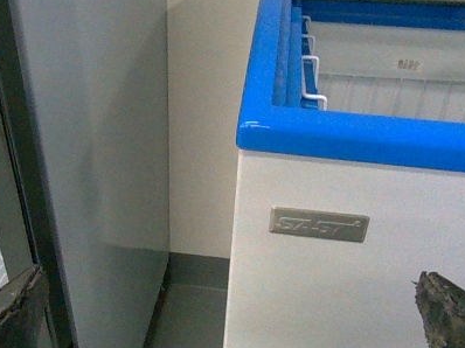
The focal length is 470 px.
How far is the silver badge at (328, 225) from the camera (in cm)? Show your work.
Physical size ≈ 6.7 cm
Edges: (270, 220), (366, 229)
Size in the image = sqrt((366 - 270)^2 + (229 - 220)^2) = 96 px
Distance = focal length * physical size / size in the image = 470 * 6.7 / 96 = 32.8 cm
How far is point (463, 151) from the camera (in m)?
0.28
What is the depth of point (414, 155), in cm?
29.2
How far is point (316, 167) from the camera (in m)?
0.31
